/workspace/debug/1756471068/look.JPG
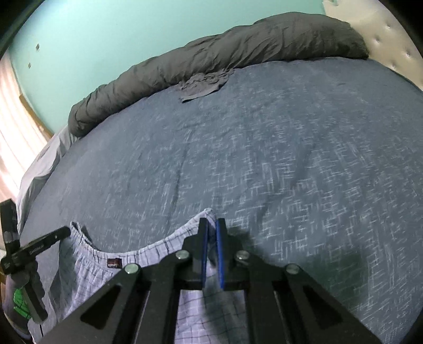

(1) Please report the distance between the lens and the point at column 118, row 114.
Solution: ~68.3 centimeters
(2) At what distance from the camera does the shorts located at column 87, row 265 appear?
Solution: ~16.3 centimeters
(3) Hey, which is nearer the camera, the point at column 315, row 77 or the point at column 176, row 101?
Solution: the point at column 315, row 77
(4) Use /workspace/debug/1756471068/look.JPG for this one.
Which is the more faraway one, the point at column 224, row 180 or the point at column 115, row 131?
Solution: the point at column 115, row 131
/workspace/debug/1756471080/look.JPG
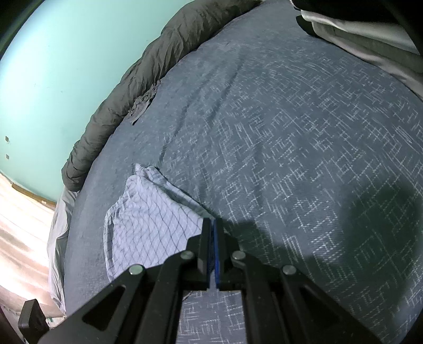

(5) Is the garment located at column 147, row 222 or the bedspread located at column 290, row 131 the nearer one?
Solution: the bedspread
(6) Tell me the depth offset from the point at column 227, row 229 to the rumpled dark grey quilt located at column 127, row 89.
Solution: ~53.1 centimeters
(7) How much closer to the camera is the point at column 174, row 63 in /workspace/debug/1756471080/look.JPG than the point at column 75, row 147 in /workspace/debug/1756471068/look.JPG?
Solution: 12.1 centimeters
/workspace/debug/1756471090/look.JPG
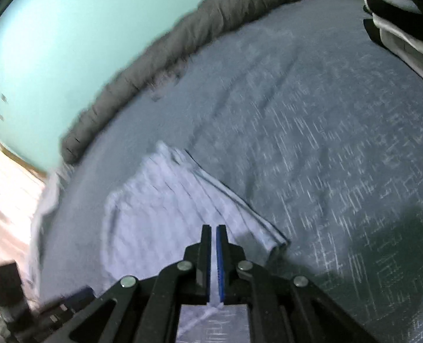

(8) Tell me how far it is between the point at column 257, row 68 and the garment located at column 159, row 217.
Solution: ~30.2 centimeters
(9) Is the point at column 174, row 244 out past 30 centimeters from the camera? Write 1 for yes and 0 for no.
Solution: 0
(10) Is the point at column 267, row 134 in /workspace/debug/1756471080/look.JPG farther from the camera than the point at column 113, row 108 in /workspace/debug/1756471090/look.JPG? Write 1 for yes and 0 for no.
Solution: 0
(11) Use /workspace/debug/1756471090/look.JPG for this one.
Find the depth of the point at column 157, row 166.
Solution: ~27.3 centimeters
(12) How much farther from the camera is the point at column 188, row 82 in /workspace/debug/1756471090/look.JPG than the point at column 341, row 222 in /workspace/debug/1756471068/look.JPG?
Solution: 36.1 centimeters
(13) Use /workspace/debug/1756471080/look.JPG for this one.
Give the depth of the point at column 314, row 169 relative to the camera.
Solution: ~11.1 centimeters
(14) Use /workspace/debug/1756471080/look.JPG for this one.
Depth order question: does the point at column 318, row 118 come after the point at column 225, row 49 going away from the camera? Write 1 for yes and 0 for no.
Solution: 0
